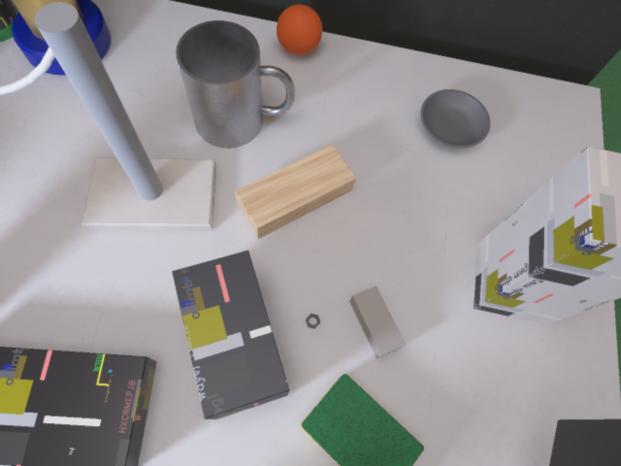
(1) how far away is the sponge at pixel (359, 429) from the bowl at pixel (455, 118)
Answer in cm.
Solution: A string stretched from the bowl at pixel (455, 118) to the sponge at pixel (359, 429) would measure 37.3 cm.
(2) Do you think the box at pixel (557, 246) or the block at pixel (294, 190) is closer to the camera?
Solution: Depth-wise, of the box at pixel (557, 246) and the block at pixel (294, 190), the nearer is the box.
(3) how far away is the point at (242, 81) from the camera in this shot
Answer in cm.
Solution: The camera is separated from the point at (242, 81) by 43.0 cm.
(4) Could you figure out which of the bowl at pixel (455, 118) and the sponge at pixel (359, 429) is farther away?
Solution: Measured from the camera, the farther of the bowl at pixel (455, 118) and the sponge at pixel (359, 429) is the bowl.
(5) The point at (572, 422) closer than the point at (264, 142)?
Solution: Yes.
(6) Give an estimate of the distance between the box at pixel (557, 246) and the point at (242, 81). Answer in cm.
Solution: A string stretched from the box at pixel (557, 246) to the point at (242, 81) would measure 30.5 cm.
